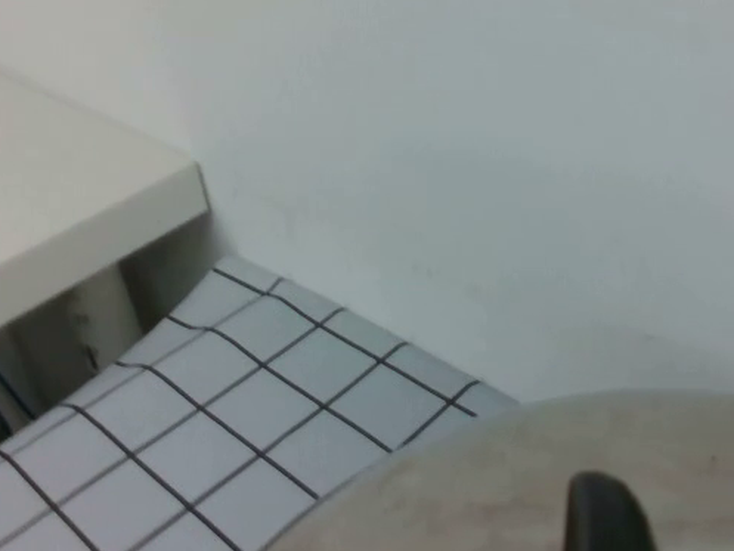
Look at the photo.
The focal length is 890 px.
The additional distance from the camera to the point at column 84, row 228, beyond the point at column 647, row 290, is 154 millimeters.
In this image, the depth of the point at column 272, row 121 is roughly 428 millimeters.
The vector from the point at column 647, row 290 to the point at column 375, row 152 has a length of 131 millimeters.
